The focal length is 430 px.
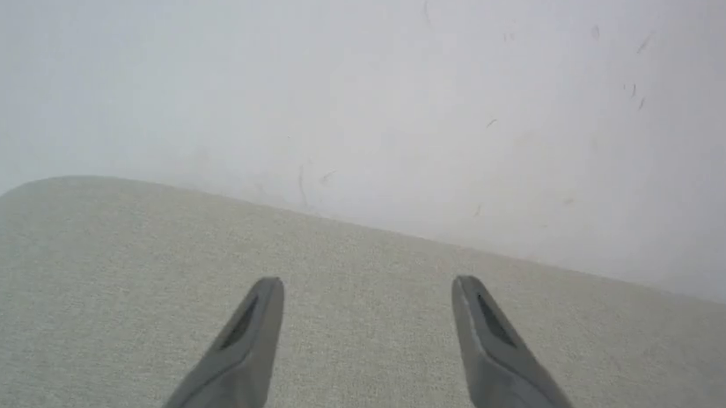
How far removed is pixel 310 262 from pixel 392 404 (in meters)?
0.166

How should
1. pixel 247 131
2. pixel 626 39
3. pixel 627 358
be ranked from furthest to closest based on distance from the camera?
pixel 247 131, pixel 626 39, pixel 627 358

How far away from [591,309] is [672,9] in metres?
0.361

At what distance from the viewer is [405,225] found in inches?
25.78

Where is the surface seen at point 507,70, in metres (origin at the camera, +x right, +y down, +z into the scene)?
(0.178, -0.164, 0.533)

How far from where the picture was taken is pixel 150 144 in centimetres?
63.0

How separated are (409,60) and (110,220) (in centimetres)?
37.4

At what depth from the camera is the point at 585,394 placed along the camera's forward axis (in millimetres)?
309

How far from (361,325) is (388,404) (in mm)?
73

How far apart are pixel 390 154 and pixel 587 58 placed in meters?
0.273

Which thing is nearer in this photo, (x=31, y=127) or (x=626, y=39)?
(x=626, y=39)

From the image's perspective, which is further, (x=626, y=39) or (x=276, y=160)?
(x=276, y=160)

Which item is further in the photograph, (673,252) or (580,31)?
(673,252)

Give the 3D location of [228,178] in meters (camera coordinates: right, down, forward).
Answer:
(-0.197, -0.036, 0.645)

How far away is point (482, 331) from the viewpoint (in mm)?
79

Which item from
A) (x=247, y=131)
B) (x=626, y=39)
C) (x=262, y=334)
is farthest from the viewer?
(x=247, y=131)

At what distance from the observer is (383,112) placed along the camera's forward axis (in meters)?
0.574

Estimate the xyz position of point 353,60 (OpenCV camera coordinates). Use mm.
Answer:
(-12, -177, 545)

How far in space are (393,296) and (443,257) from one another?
0.329 feet

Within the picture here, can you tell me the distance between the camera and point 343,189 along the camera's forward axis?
636mm

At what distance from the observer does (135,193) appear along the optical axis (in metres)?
0.482

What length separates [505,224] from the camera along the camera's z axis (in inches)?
25.20

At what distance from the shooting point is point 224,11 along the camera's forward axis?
53.2cm
